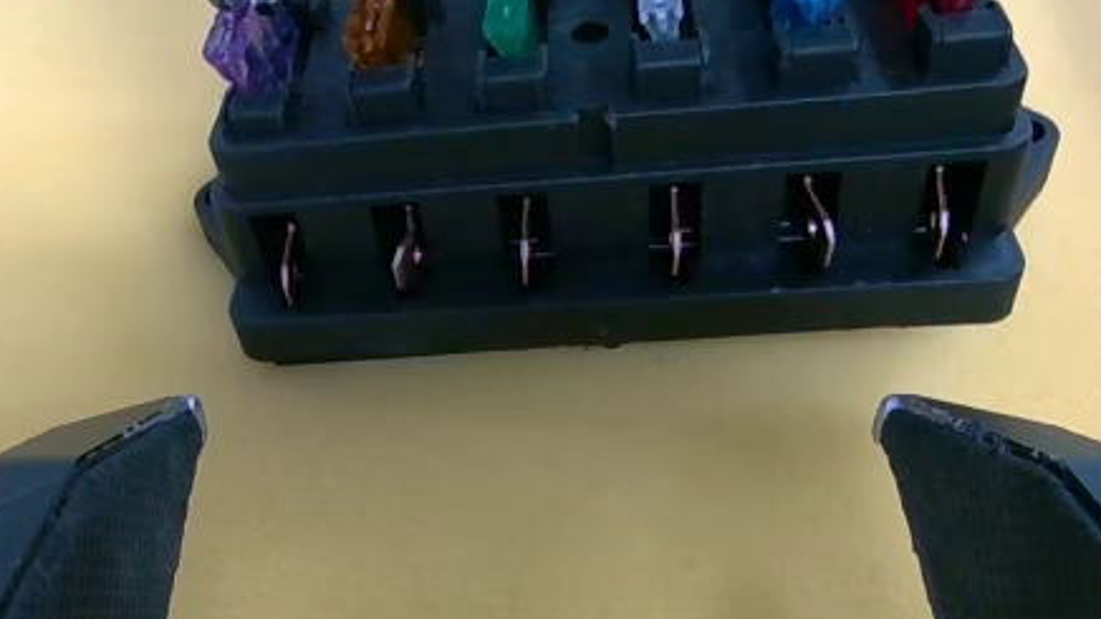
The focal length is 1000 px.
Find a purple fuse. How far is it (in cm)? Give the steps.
Position in the image: (248, 44)
Endpoints: (203, 51), (294, 51)
Apparent size = 294 - 203 = 91 px
Physical size ≈ 1.0 cm
Depth = focal length * physical size / apparent size = 1000 * 1.0 / 91 = 11.0 cm
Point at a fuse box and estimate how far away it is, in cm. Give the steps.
Position in the image: (667, 140)
Endpoints: (212, 153), (1021, 102)
Apparent size = sqrt((1021 - 212)^2 + (153 - 102)^2) = 811 px
Physical size ≈ 9.0 cm
Depth = focal length * physical size / apparent size = 1000 * 9.0 / 811 = 11.1 cm
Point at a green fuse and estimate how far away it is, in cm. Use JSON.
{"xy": [511, 6], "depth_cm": 11.5}
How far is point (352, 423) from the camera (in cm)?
12.5
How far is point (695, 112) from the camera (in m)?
0.11
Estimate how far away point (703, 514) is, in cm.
11.6
